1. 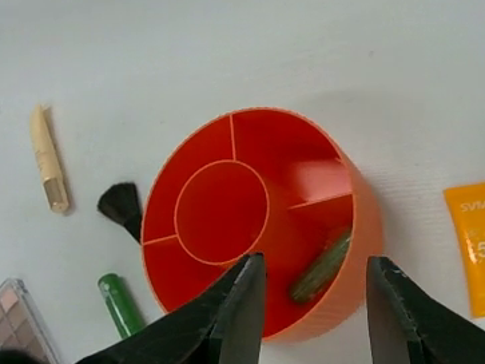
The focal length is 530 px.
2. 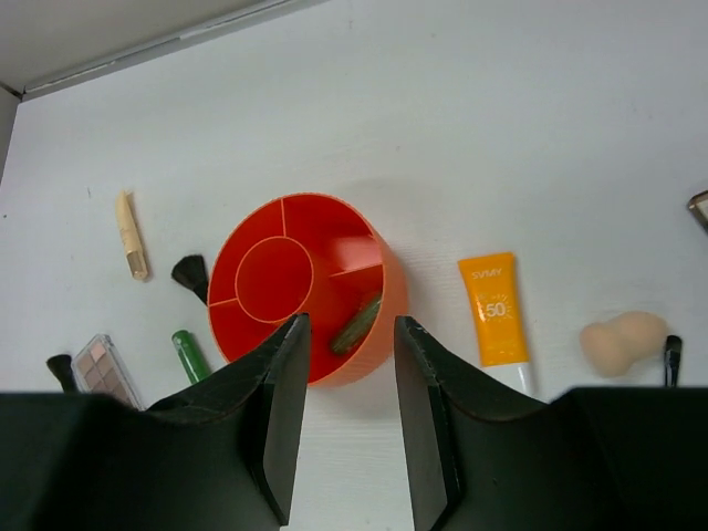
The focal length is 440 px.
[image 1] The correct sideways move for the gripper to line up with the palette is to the left.
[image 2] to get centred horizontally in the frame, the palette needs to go right.
